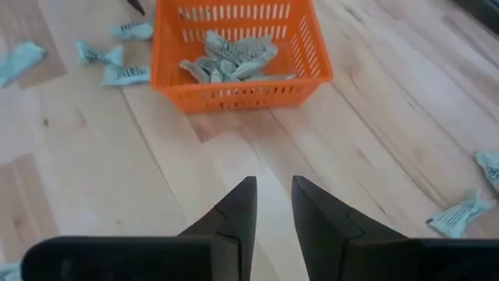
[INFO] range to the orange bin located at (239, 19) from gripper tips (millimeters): 222
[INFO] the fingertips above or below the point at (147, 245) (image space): above
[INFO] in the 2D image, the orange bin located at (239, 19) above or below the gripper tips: above
